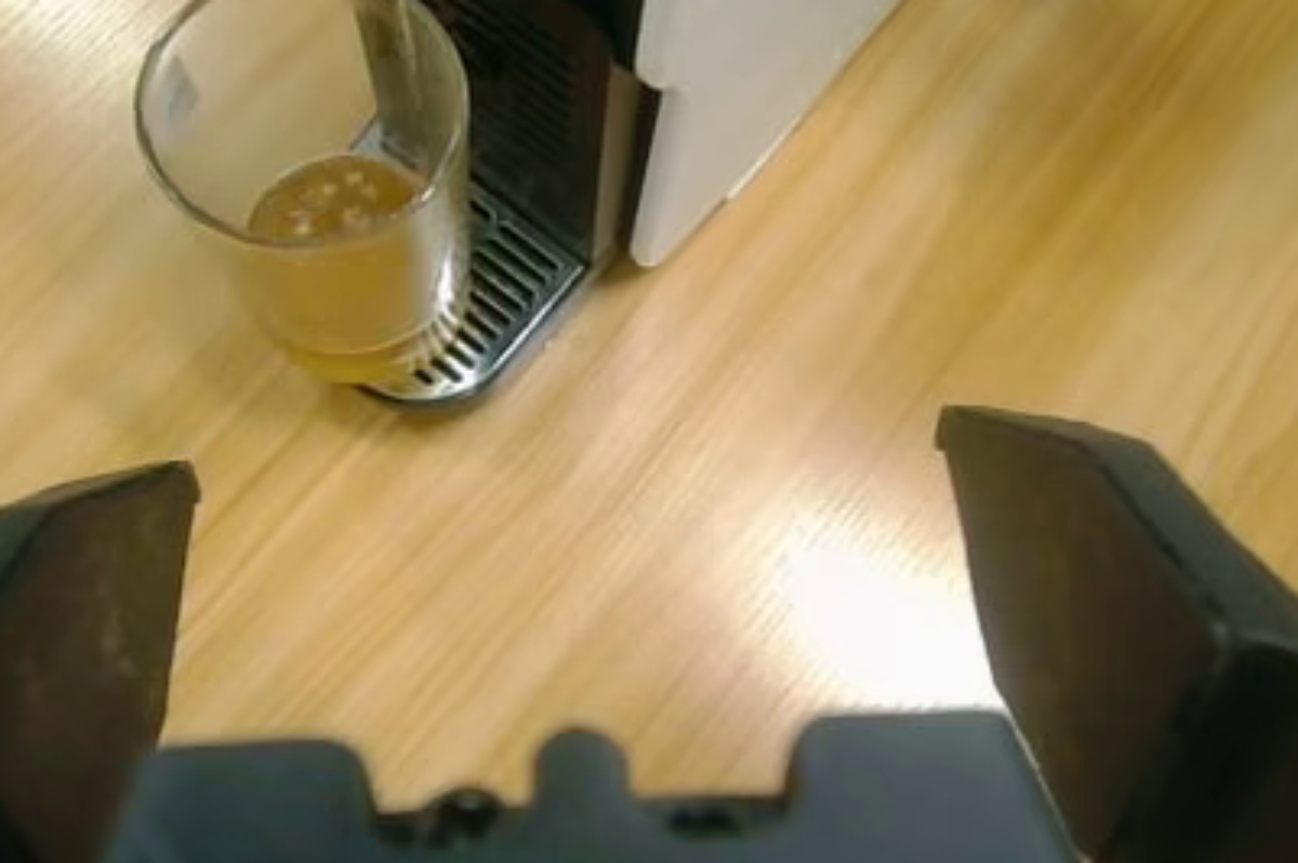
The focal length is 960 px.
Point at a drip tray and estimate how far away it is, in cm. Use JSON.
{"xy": [520, 287], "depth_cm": 29.6}
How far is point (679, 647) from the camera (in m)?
0.296
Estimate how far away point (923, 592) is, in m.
0.304
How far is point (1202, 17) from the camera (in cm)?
36.5
